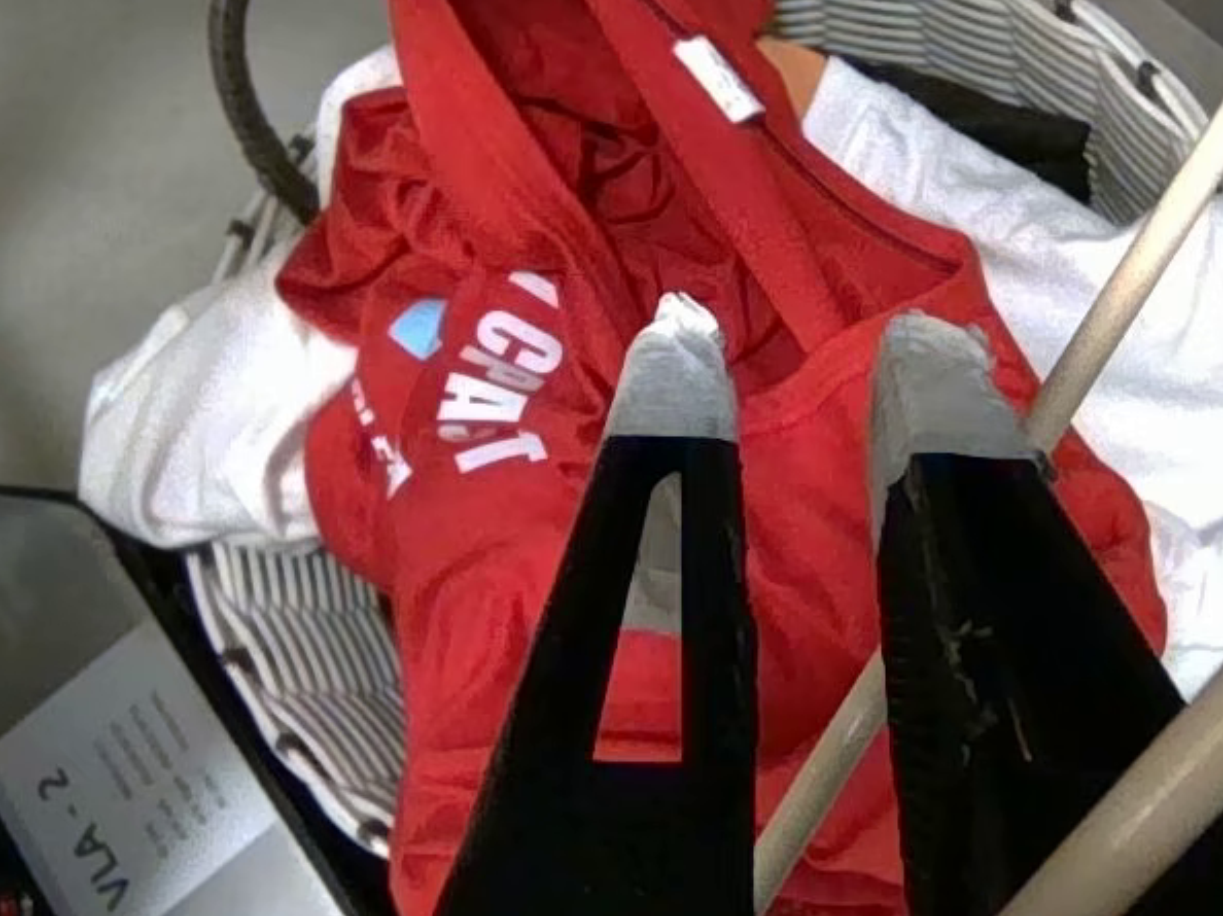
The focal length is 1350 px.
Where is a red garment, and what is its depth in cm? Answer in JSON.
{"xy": [561, 192], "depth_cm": 39.0}
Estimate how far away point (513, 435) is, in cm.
39.1
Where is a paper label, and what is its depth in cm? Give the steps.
Pixel: (130, 799)
Edge pixels: (54, 694), (186, 893)
Size in the image = sqrt((186 - 54)^2 + (893 - 694)^2) = 239 px
Actual size: about 9.8 cm
Distance = focal length * actual size / size in the image = 1350 * 9.8 / 239 = 55.4 cm
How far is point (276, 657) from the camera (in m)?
0.470
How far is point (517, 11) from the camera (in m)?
0.399
